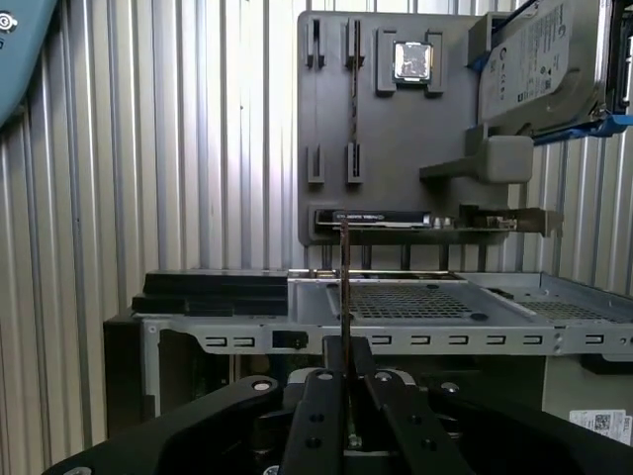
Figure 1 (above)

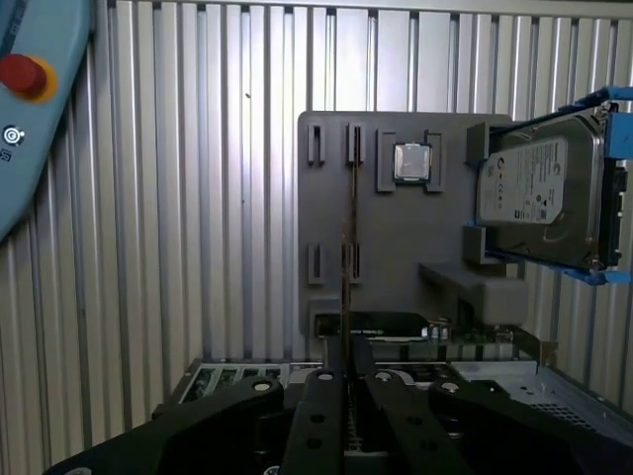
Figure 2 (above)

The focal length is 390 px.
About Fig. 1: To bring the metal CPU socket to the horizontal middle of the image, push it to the left.
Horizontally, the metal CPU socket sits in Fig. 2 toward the right.
